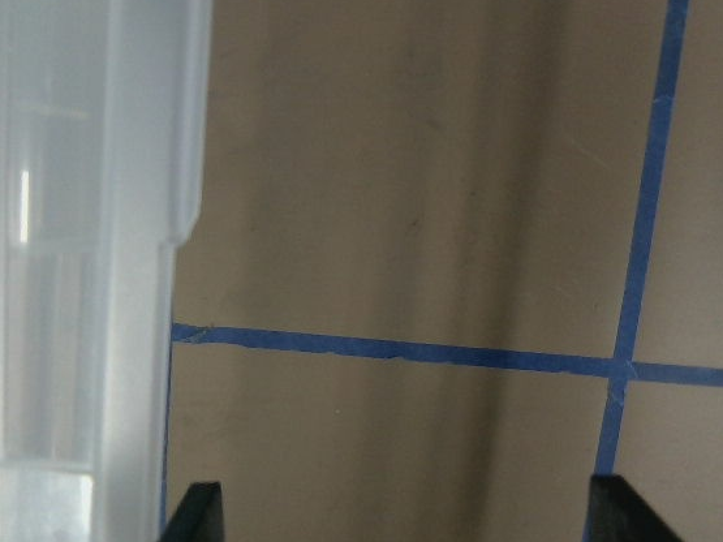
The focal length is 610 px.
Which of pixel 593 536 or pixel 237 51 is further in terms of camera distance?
pixel 237 51

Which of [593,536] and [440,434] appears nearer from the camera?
[593,536]

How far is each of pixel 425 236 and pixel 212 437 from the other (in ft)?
0.499

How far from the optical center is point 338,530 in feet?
1.075

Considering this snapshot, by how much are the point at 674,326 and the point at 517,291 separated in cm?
8.3

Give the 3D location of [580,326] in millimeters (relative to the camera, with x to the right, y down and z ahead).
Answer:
(112, 28, 311)

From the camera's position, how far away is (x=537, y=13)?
28.5 centimetres

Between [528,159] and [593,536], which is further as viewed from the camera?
[528,159]

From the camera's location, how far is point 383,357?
312mm

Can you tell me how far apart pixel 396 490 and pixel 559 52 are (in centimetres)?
23.6

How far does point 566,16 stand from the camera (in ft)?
0.937

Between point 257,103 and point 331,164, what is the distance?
4.6 centimetres

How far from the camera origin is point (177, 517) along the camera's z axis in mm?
126

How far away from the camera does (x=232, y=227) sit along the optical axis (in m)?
0.300

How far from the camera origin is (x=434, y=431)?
319 mm

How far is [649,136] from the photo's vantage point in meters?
0.295

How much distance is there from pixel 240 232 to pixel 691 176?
223 millimetres

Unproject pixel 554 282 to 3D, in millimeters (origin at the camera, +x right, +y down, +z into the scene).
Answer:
(97, 6, 307)

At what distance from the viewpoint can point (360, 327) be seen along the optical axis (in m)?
0.309

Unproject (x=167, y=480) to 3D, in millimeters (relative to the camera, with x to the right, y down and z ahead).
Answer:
(-103, 111, 320)

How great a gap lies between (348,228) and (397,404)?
96 mm
